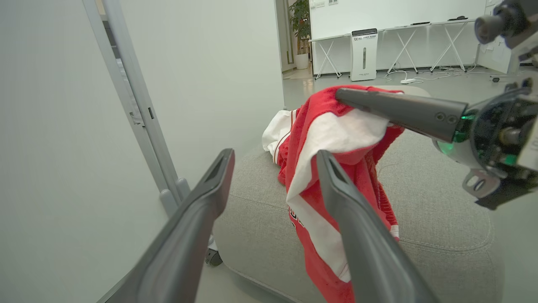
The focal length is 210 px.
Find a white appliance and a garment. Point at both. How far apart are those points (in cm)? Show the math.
White appliance: pixel (363, 37), depth ≈ 286.4 cm
Garment: pixel (328, 125), depth ≈ 14.5 cm
Offset in the image plane ≈ 198.6 cm
Depth offset = 286.4 − 14.5 = 271.9 cm
Distance = √(offset in the image plane² + depth offset²) = √(198.6² + 271.9²) = 336.7 cm
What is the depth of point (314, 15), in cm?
344.6
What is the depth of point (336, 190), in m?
0.078
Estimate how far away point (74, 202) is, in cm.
46.2
